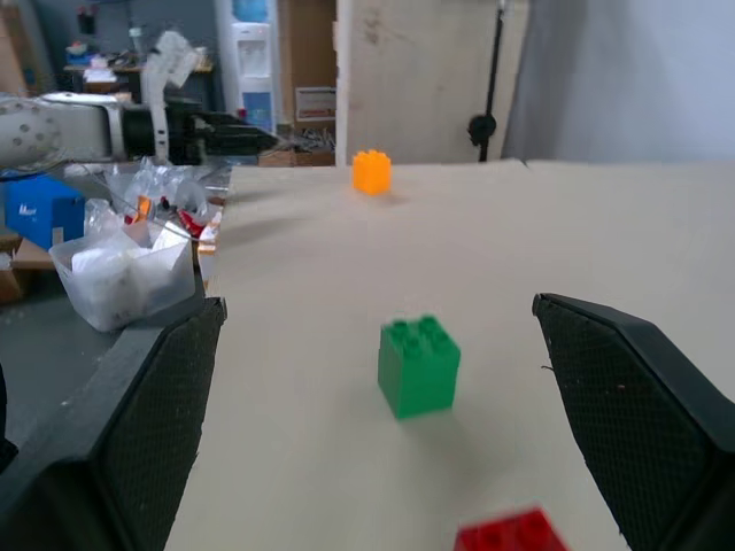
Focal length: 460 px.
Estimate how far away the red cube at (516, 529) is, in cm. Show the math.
Physical size: about 3.1 cm
Edge pixels: (461, 529), (554, 529)
Apparent size = 554 - 461 = 93 px
Distance from the camera = focal length * physical size / apparent size = 460 * 3.1 / 93 = 15.3 cm
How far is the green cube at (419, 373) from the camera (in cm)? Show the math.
Physical size: about 5.3 cm
Edge pixels: (419, 317), (419, 414)
Apparent size = 414 - 317 = 97 px
Distance from the camera = focal length * physical size / apparent size = 460 * 5.3 / 97 = 25.1 cm
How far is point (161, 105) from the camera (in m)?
0.425
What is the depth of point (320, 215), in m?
0.489
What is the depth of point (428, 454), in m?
0.226
